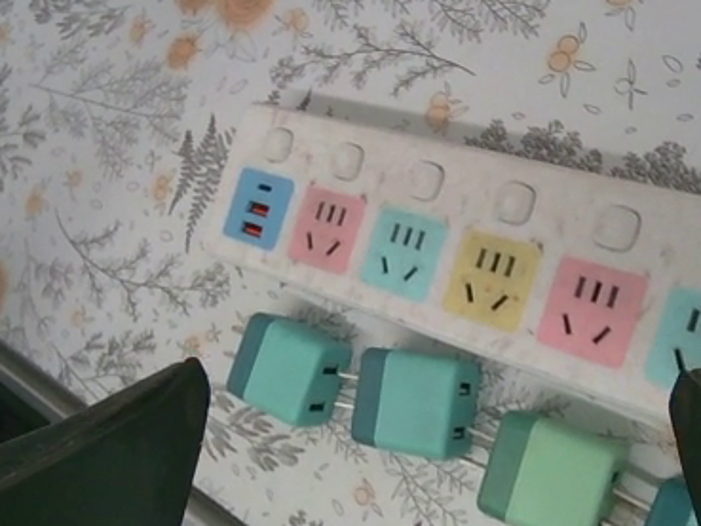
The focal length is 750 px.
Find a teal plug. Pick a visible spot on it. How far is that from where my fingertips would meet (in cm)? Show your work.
Where the fingertips would meet: at (437, 382), depth ≈ 14.9 cm
Teal plug: at (287, 365), depth ≈ 33.4 cm
Forward = object depth - fingertip depth = 33.4 - 14.9 = 18.5 cm
Right of the fingertips ≈ -6.9 cm
Down from the fingertips ≈ 1.7 cm
Total distance = sqrt(forward^2 + right^2 + down^2) = sqrt(18.5^2 + (-6.9)^2 + 1.7^2) = 19.8 cm
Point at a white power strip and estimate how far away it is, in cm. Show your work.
Position in the image: (587, 280)
Opposite edges: (550, 380), (593, 176)
Size in pixels = sqrt((593 - 550)^2 + (380 - 176)^2) = 208 px
Actual size ≈ 7.6 cm
Distance = focal length * actual size / size in pixels = 750 * 7.6 / 208 = 27.4 cm
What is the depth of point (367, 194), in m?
0.321
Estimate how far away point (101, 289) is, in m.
0.439
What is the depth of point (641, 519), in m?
0.278
